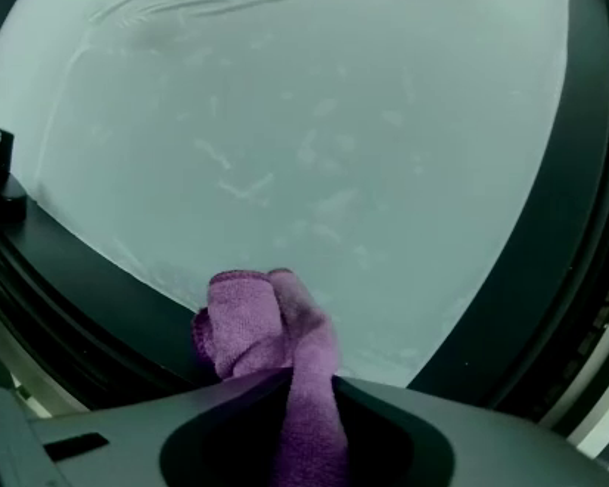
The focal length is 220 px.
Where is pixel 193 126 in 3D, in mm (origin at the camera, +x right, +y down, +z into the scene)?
(-69, -73, 125)

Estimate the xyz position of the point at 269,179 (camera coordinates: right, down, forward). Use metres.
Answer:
(-0.021, -0.038, 0.130)

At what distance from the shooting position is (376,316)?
14.1 cm

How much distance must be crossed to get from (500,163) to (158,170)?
0.227 m

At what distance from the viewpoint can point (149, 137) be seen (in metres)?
0.127

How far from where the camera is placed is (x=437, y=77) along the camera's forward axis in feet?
0.364

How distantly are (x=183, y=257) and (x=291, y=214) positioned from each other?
0.078 m

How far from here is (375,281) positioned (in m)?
0.137

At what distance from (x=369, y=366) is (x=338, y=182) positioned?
133mm

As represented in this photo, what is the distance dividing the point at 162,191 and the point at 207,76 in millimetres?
78

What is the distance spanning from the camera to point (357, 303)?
0.461ft

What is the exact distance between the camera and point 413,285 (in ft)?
0.446

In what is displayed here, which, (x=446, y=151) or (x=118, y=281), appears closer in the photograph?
(x=446, y=151)

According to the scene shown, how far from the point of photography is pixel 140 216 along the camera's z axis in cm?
13.8

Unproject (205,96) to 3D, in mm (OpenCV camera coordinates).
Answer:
(-62, -91, 122)

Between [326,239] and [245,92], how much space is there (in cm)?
10.2

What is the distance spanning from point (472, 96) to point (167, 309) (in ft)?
0.837

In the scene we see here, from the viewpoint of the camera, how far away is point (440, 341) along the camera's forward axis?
0.141 metres

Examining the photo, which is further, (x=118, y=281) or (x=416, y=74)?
(x=118, y=281)

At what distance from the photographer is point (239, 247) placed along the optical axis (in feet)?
0.454
